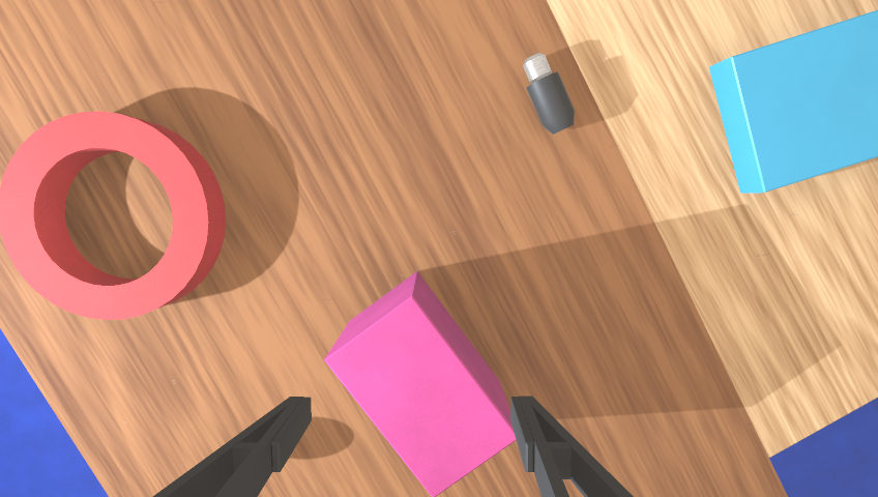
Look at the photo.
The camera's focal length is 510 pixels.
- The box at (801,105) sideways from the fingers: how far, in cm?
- Right: 20 centimeters
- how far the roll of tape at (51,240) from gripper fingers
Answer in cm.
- ~27 centimeters
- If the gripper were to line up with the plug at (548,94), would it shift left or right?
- Right
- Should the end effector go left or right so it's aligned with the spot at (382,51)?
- Left
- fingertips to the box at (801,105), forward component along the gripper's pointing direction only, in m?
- ~0.16 meters
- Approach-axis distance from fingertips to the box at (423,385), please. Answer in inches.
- ~4 inches
